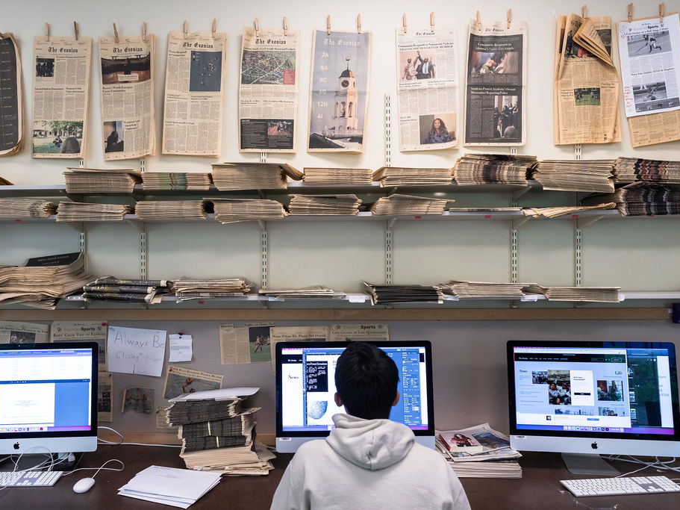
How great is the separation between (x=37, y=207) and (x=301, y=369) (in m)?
1.24

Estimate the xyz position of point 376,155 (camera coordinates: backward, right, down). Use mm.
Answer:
(-1948, 164, -442)

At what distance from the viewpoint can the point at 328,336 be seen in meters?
1.96

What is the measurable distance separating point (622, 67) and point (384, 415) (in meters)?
1.86

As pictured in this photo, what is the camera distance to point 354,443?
1014 millimetres

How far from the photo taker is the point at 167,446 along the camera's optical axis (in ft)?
6.28

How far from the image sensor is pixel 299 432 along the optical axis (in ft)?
5.51

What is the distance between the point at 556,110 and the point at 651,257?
78 cm

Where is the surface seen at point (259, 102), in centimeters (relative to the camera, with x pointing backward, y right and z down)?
(-196, -36, -68)

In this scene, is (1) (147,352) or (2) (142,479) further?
(1) (147,352)

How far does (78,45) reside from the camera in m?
2.01

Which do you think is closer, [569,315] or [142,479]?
[142,479]

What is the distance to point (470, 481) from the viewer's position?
1566mm

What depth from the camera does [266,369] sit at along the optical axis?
1.96 meters

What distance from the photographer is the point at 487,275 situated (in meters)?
1.95

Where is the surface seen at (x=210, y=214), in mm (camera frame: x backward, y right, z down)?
(-1810, -527, -165)

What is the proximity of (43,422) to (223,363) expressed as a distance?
2.24 feet

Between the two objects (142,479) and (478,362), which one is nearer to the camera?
(142,479)

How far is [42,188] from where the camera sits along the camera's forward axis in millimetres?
1801

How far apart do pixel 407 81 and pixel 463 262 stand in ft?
2.77

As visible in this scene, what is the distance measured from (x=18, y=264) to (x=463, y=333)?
203 cm
